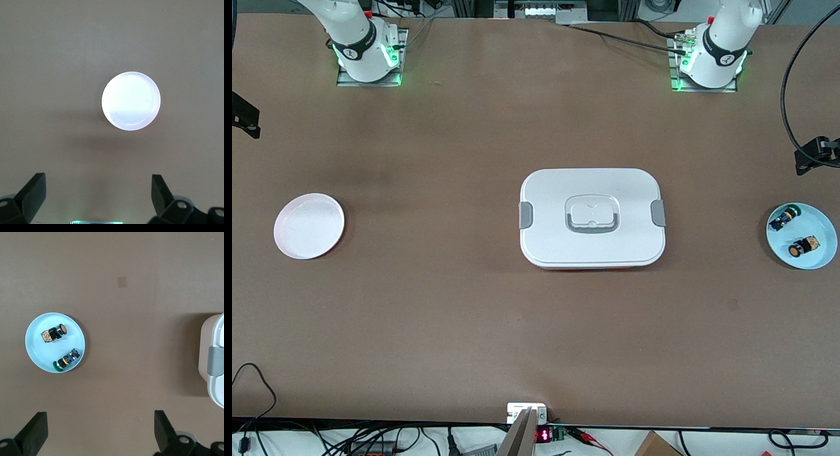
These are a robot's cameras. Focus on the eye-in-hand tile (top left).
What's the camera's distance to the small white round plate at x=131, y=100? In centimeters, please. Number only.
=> 57.9
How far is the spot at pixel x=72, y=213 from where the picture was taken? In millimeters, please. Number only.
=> 649
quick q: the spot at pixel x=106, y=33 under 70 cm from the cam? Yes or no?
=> Yes
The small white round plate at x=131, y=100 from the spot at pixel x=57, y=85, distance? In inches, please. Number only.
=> 9.3
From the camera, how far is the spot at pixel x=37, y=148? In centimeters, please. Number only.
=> 59.4
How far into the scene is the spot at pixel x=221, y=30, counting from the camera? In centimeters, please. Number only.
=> 55.4
